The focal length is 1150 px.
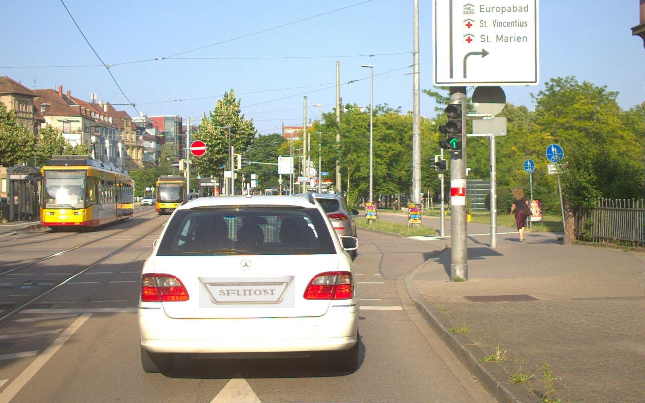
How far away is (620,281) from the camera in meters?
18.7

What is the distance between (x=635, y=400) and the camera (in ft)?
25.6

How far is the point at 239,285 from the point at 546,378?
7.87ft

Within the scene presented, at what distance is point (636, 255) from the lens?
25680 millimetres

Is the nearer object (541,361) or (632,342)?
(541,361)

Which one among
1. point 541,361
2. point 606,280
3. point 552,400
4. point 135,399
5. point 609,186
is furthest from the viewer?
point 609,186

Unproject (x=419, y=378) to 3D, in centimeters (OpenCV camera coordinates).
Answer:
(81, 147, 942)

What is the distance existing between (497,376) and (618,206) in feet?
70.9

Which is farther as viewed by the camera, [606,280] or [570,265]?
[570,265]

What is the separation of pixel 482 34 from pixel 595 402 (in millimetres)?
12695

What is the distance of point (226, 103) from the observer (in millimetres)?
57371

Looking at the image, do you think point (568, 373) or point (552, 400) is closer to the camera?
point (552, 400)

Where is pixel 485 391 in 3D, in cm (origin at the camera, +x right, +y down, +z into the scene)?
(128, 150, 893)

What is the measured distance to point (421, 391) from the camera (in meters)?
8.88

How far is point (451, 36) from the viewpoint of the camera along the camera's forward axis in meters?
19.7

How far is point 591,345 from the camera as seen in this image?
1052 centimetres

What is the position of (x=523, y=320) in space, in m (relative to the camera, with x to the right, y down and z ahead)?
(2.20, 1.31, 12.41)

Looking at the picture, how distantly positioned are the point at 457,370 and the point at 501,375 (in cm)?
94

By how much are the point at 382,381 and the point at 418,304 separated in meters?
6.84

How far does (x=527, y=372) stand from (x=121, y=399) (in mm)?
3078

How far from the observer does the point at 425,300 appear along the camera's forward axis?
16.2 meters

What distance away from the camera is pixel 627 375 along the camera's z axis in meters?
8.76

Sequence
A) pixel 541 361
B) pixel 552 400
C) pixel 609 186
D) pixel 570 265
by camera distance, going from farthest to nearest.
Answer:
pixel 609 186 → pixel 570 265 → pixel 541 361 → pixel 552 400
